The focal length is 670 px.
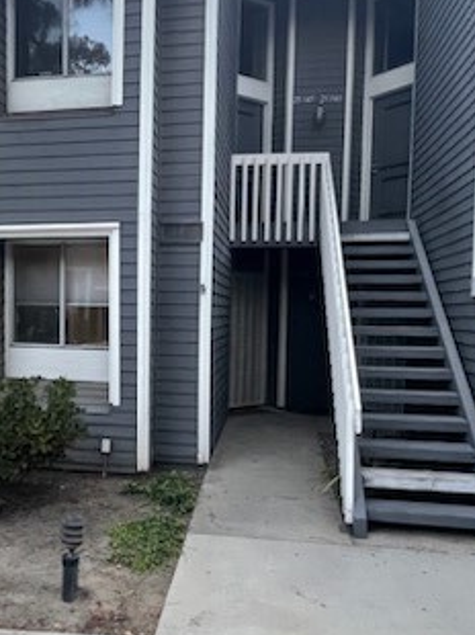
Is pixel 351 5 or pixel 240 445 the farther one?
pixel 351 5

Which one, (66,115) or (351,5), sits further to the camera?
(351,5)

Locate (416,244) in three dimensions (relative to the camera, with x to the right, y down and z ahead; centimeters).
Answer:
(191, -79, 774)

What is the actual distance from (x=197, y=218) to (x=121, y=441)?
7.17 ft

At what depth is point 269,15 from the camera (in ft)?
29.3

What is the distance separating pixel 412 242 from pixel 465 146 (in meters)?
1.61

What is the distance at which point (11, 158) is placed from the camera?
6121 millimetres

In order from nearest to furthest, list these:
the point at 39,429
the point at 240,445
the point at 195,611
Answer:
the point at 195,611 < the point at 39,429 < the point at 240,445

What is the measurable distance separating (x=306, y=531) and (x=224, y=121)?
427cm

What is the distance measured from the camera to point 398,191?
349 inches

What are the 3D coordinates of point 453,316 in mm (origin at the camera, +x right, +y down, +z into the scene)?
(1963, -4, 6605)

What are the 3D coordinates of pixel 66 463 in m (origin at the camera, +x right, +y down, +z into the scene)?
(-1.60, 1.37, 6.11)

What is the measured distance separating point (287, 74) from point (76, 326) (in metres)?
4.69

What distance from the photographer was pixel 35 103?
21.0 feet

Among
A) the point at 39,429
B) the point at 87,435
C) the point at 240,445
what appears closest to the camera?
the point at 39,429

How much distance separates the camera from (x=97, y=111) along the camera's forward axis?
6.01m

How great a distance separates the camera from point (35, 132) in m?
6.10

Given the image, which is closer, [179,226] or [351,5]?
[179,226]

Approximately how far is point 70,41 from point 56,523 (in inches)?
177

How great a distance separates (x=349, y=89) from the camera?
898 cm

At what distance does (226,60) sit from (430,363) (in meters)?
3.66

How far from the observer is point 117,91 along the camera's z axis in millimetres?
6022

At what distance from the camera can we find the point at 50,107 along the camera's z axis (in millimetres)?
6415
